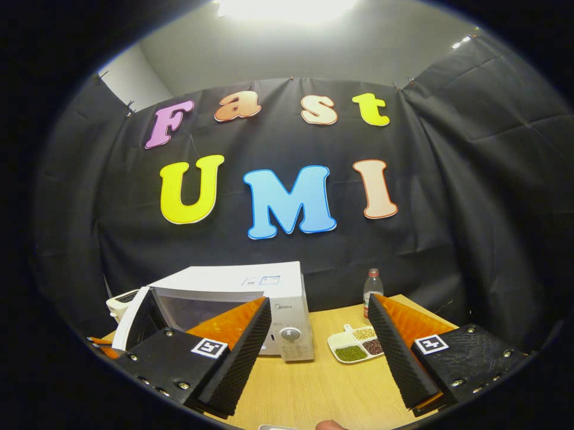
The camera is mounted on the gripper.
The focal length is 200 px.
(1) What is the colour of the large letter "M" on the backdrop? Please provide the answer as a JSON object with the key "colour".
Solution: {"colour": "blue"}
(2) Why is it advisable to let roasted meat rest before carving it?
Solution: Resting allows the juices to redistribute through the meat, so that less liquid is lost when it is carved.
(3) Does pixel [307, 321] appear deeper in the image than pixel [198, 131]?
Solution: Nope
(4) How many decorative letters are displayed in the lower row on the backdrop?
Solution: Three letters
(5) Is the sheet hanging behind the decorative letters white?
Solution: No, the sheet behind the letters is black.
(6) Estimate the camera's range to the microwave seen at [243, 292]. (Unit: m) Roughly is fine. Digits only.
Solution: 0.36
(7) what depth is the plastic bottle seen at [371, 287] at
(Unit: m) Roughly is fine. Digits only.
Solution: 0.50
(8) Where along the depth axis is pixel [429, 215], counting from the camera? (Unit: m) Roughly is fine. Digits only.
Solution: 0.68
